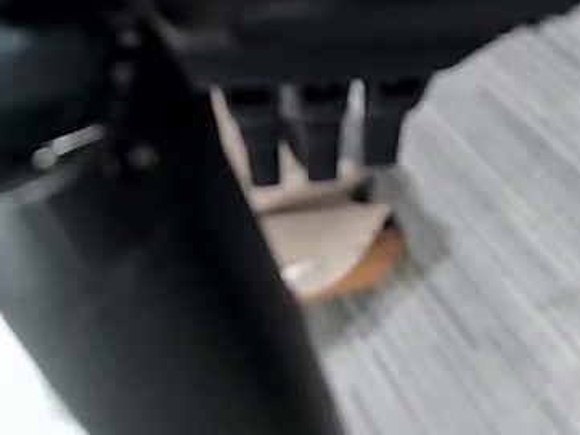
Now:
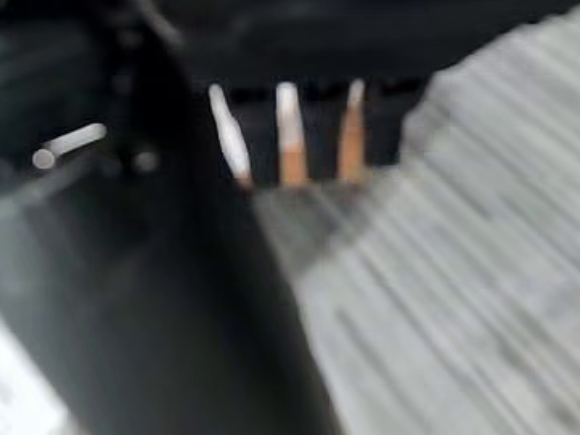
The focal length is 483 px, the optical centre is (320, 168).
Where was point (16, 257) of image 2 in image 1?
on the gripper
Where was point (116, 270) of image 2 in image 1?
on the gripper
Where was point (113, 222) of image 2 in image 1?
on the gripper
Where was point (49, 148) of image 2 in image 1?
on the gripper
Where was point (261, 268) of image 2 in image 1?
on the gripper
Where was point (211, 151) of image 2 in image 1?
on the gripper
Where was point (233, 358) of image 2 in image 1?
on the gripper
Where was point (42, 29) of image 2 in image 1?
on the gripper
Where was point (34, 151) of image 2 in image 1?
on the gripper
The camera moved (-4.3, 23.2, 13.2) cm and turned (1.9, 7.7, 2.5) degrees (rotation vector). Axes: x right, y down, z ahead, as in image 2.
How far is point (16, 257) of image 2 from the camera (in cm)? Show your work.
Same point in image 1: it moves with the camera, so can't triangulate
Depth by eye ≈ 6.0 cm
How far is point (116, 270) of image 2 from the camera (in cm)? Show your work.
Same point in image 1: it moves with the camera, so can't triangulate
Depth by eye ≈ 6.2 cm
